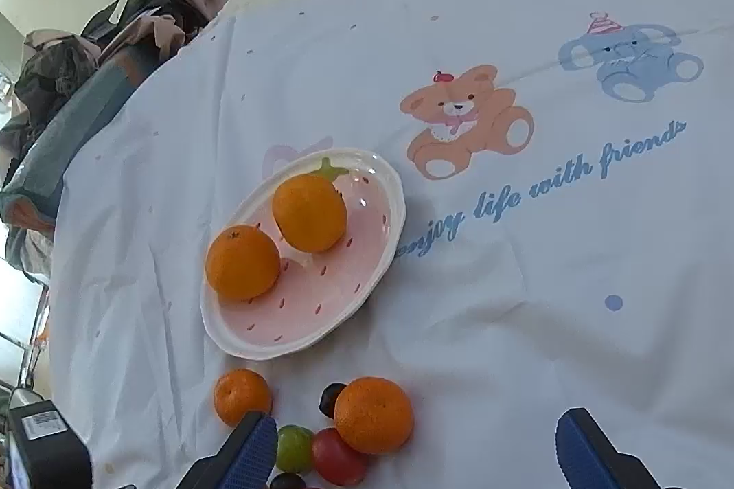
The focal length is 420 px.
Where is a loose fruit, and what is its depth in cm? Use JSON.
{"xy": [375, 415], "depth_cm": 22.5}
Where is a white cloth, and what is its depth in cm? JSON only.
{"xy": [638, 293], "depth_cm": 21.4}
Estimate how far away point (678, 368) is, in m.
0.189
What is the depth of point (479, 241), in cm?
27.3
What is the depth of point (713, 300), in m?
0.191
